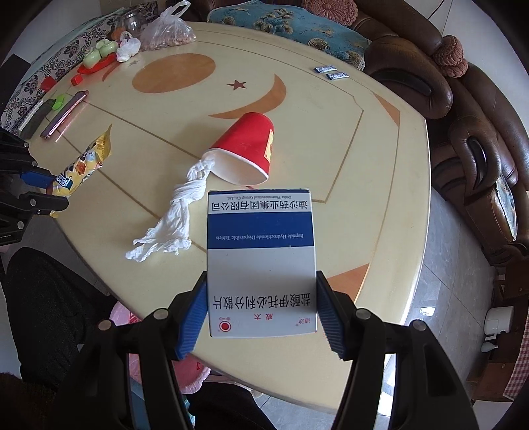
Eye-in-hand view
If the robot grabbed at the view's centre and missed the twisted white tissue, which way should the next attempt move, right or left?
Left
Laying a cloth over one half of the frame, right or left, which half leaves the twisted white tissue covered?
Left
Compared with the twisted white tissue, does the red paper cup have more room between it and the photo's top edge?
No
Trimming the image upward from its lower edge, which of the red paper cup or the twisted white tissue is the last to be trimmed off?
The red paper cup
